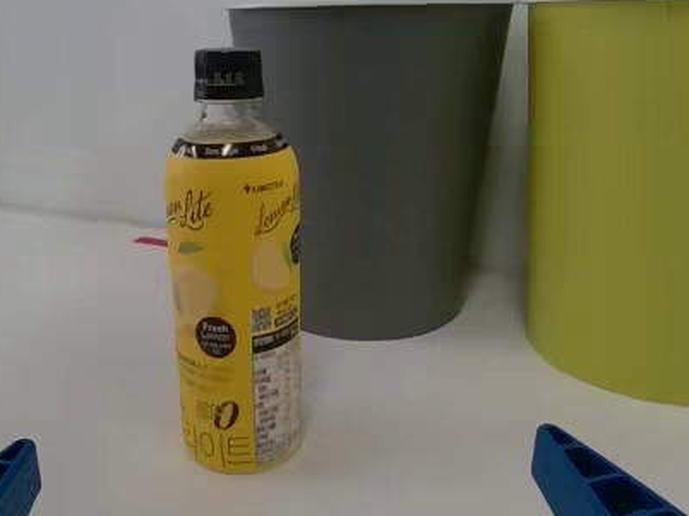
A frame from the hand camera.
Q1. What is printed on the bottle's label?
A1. The label has lemon pictures, the words "Lemon Lite" and a QR code on a yellow background.

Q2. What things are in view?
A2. A yellow lemon drink bottle, a dark gray bin and a yellow-green bin stand on a white surface, with blue gripper tips at the edges.

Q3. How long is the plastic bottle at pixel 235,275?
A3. 8.1 in

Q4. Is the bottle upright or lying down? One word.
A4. Upright

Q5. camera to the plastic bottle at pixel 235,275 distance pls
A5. 11.9 in

